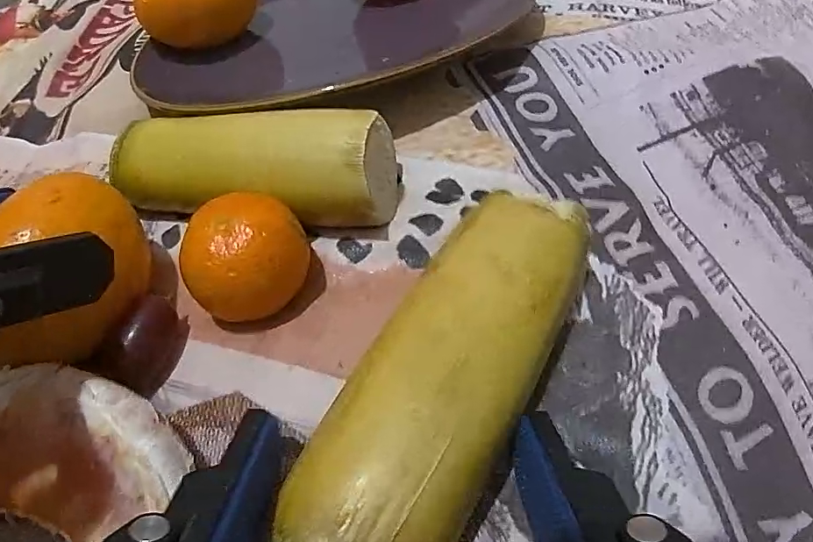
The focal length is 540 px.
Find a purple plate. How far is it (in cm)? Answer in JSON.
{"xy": [480, 3], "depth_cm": 21.8}
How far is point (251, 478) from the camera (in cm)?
9.4
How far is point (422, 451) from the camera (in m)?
0.099
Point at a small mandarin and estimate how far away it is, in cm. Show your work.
Position in the image: (245, 257)
Endpoints: (214, 198), (274, 318)
Apparent size = √((274 - 214)² + (318 - 198)²) = 134 px
Physical size ≈ 3.7 cm
Distance = focal length × physical size / apparent size = 540 × 3.7 / 134 = 14.9 cm
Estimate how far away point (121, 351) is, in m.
0.139
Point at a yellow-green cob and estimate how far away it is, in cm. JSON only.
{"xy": [436, 397], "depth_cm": 10.4}
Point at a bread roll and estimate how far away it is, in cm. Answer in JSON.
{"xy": [59, 459], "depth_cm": 11.3}
